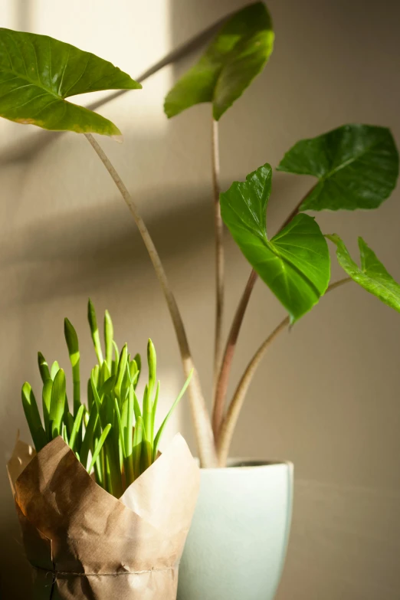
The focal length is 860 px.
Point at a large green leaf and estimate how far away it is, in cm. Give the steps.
Location: (284, 250)
Endpoints: (235, 182), (316, 302)
Apparent size = √((316 − 235)² + (302 − 182)²) = 145 px
Actual size ≈ 13.2 cm
Distance = focal length × actual size / apparent size = 860 × 13.2 / 145 = 78.3 cm
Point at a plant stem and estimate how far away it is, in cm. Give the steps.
Location: (177, 322)
Endpoints: (90, 133), (214, 464)
Apparent size = √((214 − 90)² + (464 − 133)²) = 353 px
Actual size ≈ 38.9 cm
Distance = focal length × actual size / apparent size = 860 × 38.9 / 353 = 94.8 cm
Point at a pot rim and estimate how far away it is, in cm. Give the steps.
Location: (248, 464)
Endpoints: (201, 467), (292, 462)
Apparent size = √((292 − 201)² + (467 − 462)²) = 91 px
Actual size ≈ 10.6 cm
Distance = focal length × actual size / apparent size = 860 × 10.6 / 91 = 100.2 cm
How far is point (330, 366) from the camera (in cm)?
109.4
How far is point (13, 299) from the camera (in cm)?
109.7
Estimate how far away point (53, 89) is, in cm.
91.5
